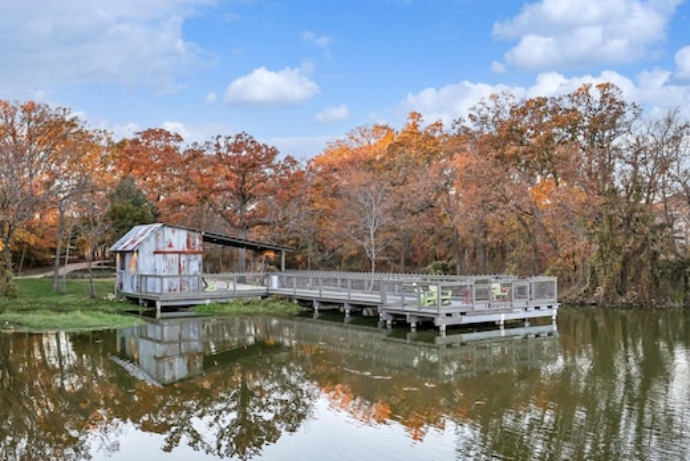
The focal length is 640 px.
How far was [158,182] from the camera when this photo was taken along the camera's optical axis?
3913cm

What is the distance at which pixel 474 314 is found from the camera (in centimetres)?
2267

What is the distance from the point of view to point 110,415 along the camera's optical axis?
12460 mm

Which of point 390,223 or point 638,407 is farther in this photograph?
point 390,223

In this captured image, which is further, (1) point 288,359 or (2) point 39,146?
(2) point 39,146

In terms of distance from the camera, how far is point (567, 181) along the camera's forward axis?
122ft

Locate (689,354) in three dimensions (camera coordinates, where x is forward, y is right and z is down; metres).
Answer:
(18.44, 9.79, 3.51)

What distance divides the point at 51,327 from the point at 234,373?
1015 centimetres

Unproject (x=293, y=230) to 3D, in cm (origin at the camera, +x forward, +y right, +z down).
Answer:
(3984, -319, 0)

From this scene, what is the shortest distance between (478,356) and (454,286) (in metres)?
4.51

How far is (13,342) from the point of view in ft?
66.3

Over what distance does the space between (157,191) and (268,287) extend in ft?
41.0

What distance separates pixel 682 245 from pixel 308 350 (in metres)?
24.5

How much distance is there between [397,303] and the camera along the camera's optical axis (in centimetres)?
2352

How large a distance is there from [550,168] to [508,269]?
6650 millimetres

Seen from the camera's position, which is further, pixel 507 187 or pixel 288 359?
pixel 507 187

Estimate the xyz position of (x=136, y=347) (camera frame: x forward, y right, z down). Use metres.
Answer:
(19.95, -6.58, 3.68)

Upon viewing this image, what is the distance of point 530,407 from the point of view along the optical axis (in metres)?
12.5

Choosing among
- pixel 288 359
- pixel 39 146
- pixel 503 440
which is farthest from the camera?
pixel 39 146

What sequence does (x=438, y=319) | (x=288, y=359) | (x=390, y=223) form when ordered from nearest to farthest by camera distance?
1. (x=288, y=359)
2. (x=438, y=319)
3. (x=390, y=223)

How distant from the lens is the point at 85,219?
40424 mm

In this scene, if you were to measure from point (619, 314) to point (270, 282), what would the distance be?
16362mm

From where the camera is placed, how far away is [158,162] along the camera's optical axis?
38.8 meters
